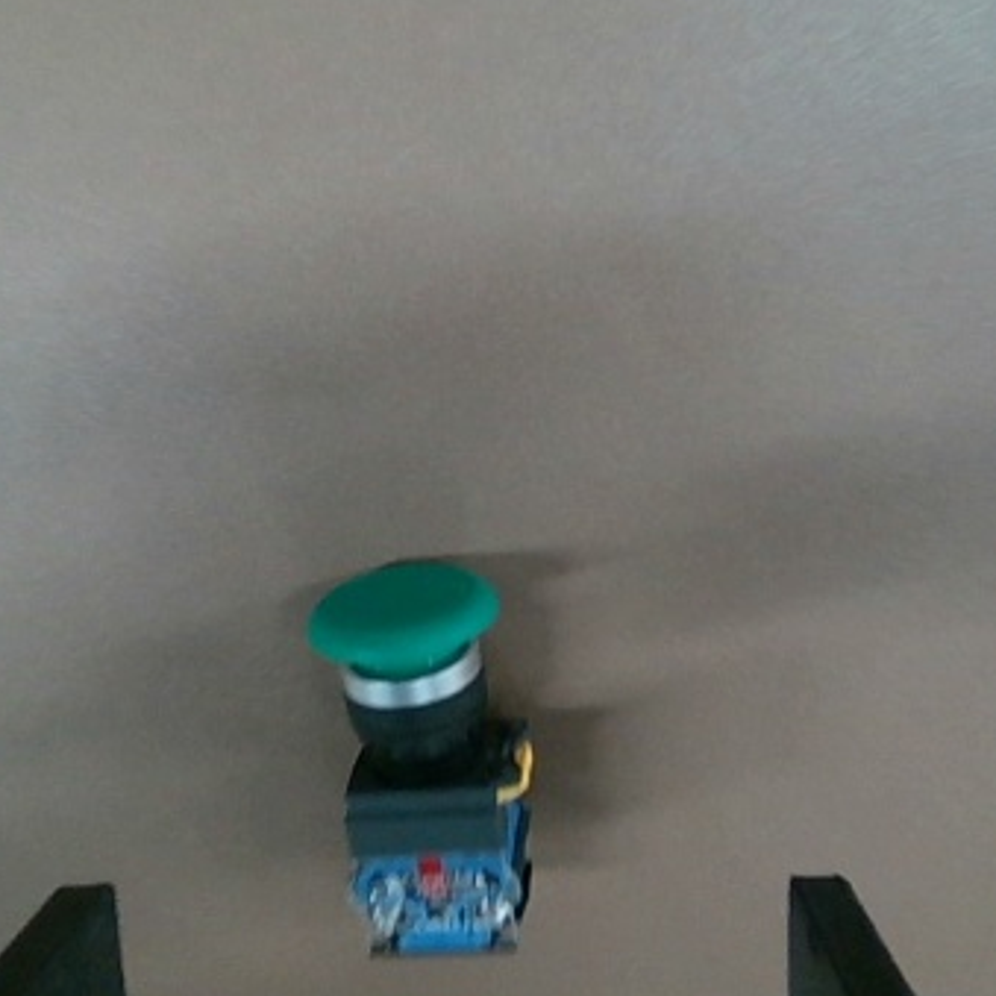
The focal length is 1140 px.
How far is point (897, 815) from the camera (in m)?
0.255
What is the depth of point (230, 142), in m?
0.227
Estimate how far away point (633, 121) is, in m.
0.220
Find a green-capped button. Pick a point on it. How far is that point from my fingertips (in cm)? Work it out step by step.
Where the fingertips would meet: at (455, 900), depth ≈ 16.4 cm
Green-capped button: at (395, 627), depth ≈ 22.4 cm
Ahead = object depth - fingertip depth = 22.4 - 16.4 = 6.0 cm
Right of the fingertips ≈ -1.6 cm
Down from the fingertips ≈ -3.2 cm
Total distance = √(ahead² + right² + down²) = √(6.0² + (-1.6)² + (-3.2)²) = 7.0 cm
